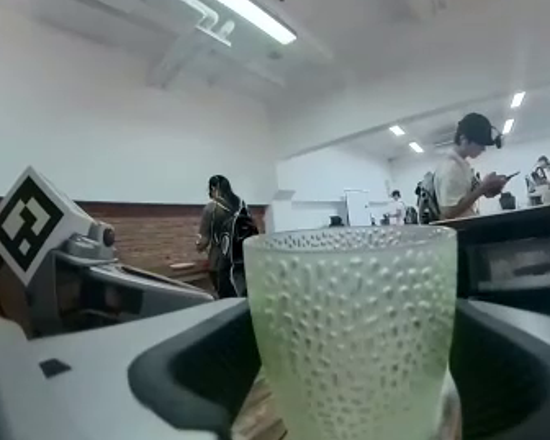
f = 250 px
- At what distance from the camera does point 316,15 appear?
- Looks like 2290 mm.
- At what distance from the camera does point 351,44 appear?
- Looks like 2739 mm.
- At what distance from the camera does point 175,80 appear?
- Looks like 3029 mm.
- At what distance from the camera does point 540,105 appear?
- Looks like 2363 mm.
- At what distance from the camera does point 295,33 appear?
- Looks like 2108 mm.
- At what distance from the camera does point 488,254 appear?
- Looks like 389 mm.
